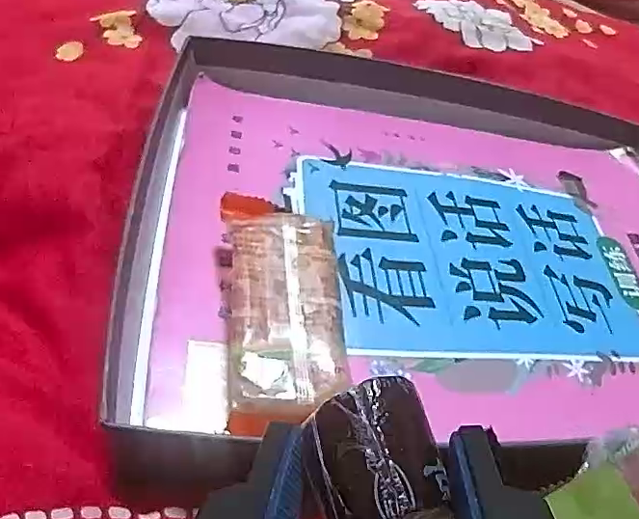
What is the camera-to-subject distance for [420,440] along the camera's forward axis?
110 millimetres

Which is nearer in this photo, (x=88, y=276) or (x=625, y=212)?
(x=88, y=276)

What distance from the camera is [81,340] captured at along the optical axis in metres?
0.196

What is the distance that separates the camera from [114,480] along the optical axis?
0.530 ft

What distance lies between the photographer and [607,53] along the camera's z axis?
49.4 centimetres

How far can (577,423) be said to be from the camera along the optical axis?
0.212 meters

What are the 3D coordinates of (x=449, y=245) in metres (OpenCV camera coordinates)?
(0.059, -0.007, 0.268)

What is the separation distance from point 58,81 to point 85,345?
170 millimetres

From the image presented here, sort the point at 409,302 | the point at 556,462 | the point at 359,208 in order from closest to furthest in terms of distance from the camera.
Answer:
the point at 556,462
the point at 409,302
the point at 359,208

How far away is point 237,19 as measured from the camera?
1.232ft

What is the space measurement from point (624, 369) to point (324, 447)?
183 mm

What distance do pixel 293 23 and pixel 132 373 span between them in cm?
27.9

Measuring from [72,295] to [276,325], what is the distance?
0.082 meters

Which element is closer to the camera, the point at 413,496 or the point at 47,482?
the point at 413,496

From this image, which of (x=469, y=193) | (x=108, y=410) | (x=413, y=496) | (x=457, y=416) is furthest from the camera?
(x=469, y=193)

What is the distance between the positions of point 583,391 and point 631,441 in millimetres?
91

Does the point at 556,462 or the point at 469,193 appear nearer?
the point at 556,462

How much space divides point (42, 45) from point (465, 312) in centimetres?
28.2

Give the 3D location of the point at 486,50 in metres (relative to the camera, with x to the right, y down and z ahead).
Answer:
(0.119, -0.154, 0.405)

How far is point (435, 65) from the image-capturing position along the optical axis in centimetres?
39.0

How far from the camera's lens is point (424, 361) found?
8.67 inches

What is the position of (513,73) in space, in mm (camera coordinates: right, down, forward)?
(136, -135, 397)

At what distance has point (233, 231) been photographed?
0.211 meters
